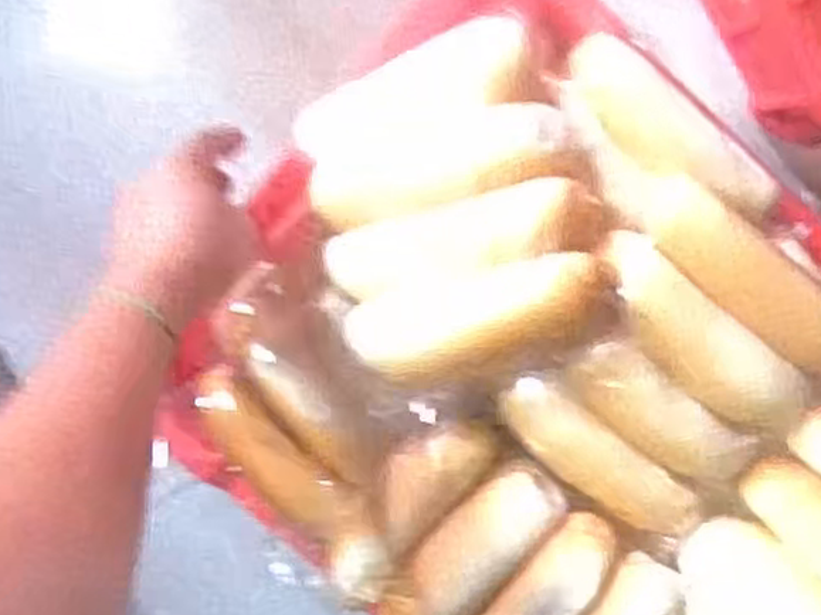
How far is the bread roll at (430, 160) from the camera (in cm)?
52.7
